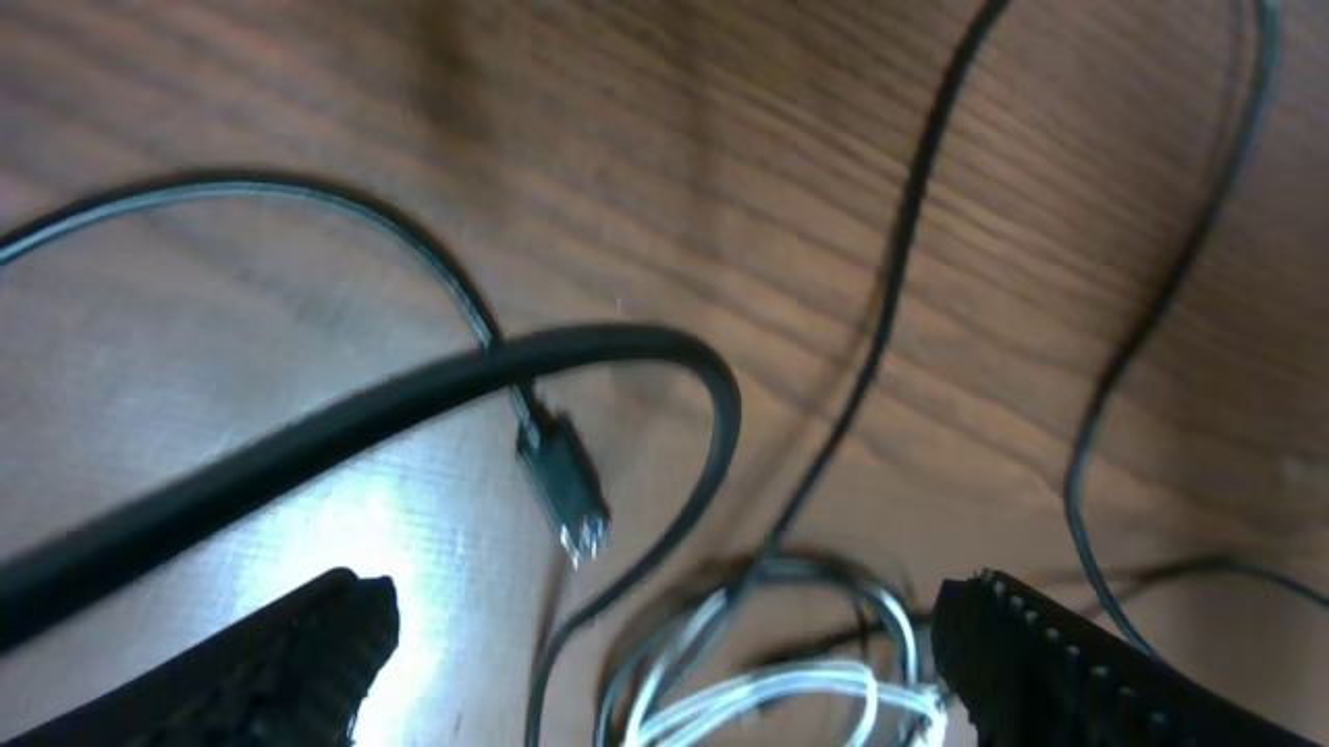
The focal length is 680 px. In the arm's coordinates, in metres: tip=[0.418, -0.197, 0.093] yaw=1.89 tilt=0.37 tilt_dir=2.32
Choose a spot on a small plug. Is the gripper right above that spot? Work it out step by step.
Small plug: at (551, 449)
Spot straight below the gripper: (545, 392)
Offset right in the image ~ 0.001 m
Offset up in the image ~ -0.016 m
Image right, in the arm's axes = (cos(yaw), sin(yaw)) = (cos(1.89), sin(1.89)) = (-0.314, 0.949)
Image up, in the arm's axes = (-sin(yaw), cos(yaw)) = (-0.949, -0.314)
Move = offset right * image right + offset up * image up = 0.001 * (-0.314, 0.949) + (-0.016) * (-0.949, -0.314) = (0.015, 0.006) m
Target = tip + move = (0.418, -0.197) + (0.015, 0.006) = (0.433, -0.191) m
Distance to move = sqrt(0.015**2 + 0.006**2) = 0.016 m
Lined up (within 0.02 m)? 0.016 < 0.02, so yes
